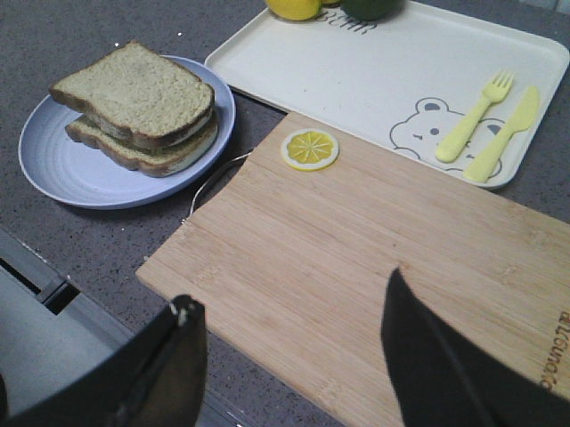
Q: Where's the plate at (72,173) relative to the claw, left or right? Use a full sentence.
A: Relative to the end effector, the plate at (72,173) falls on the left.
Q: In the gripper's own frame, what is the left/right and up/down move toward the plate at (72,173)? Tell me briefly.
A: You'd move 22.7 cm to the left and 6.3 cm down.
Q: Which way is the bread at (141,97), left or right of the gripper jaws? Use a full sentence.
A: To bring the tool in line with the bread at (141,97), nudge it left.
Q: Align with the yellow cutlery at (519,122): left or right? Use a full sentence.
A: Aligning the TCP with the yellow cutlery at (519,122) requires a shift to the right.
